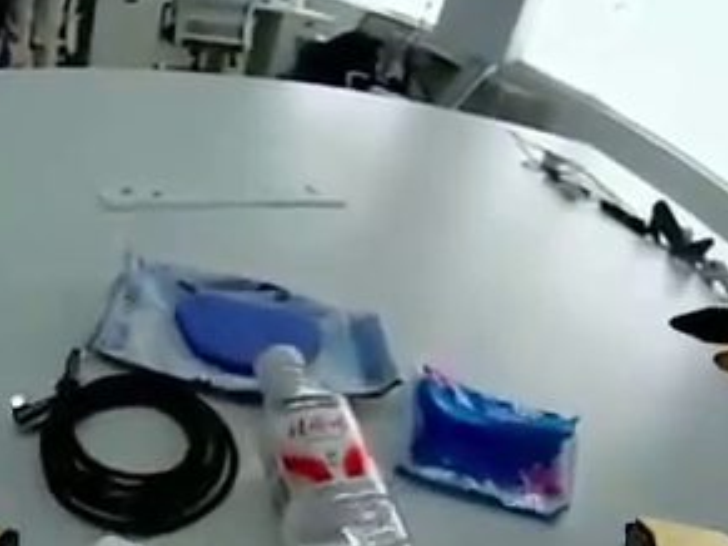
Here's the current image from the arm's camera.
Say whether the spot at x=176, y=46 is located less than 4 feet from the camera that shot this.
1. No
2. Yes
1. No
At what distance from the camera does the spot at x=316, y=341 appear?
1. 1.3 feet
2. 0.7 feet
1. 1.3 feet
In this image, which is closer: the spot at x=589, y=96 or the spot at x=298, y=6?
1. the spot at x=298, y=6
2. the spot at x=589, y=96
2. the spot at x=589, y=96
